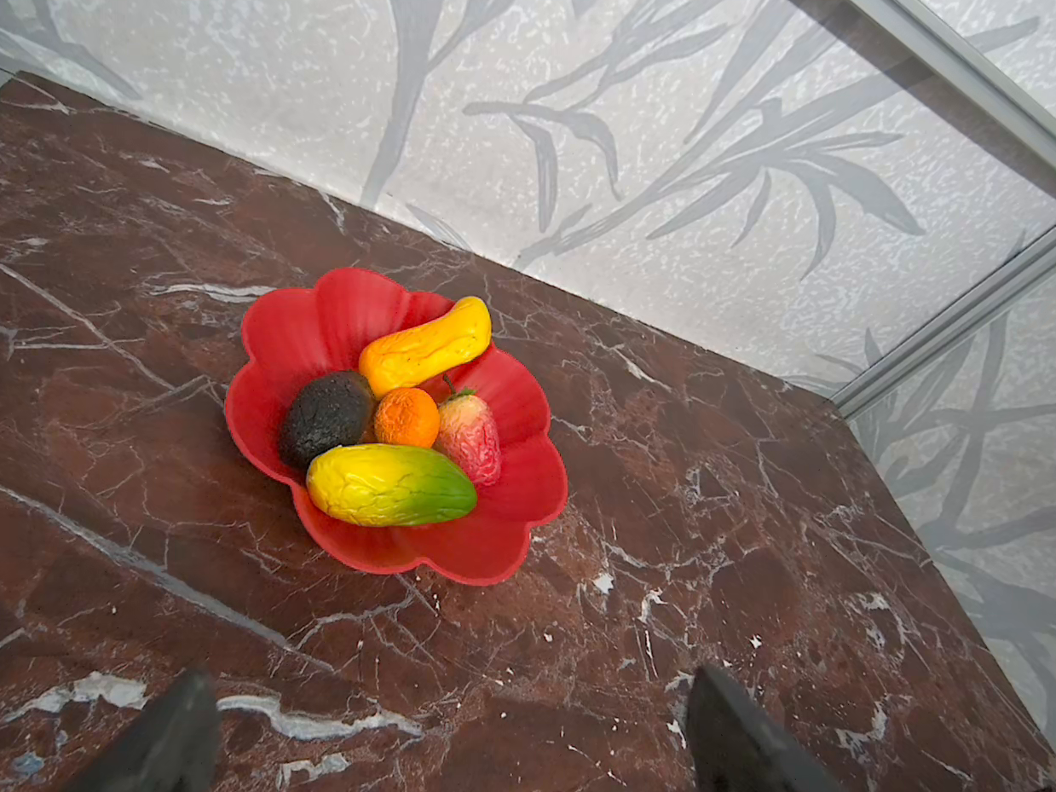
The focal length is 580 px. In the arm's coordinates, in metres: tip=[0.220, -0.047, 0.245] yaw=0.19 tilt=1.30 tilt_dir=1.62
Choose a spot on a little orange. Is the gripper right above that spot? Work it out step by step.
Little orange: pixel (406, 413)
Going straight down, the gripper lands: below the picture
Gap right in the picture ≈ 0.069 m
Gap up in the picture ≈ 0.246 m
Picture right, in the arm's axes = (cos(yaw), sin(yaw)) = (cos(0.19), sin(0.19)) = (0.982, 0.189)
Picture up, in the arm's axes = (-sin(yaw), cos(yaw)) = (-0.189, 0.982)
Move = gap right × picture right + gap up × picture up = 0.069 × (0.982, 0.189) + 0.246 × (-0.189, 0.982) = (0.021, 0.255) m
New position = tip + move = (0.220, -0.047) + (0.021, 0.255) = (0.241, 0.208) m
Distance to move = √(0.021² + 0.255²) = 0.256 m
Lined up (within 0.02 m)? 0.256 ≥ 0.02, so no
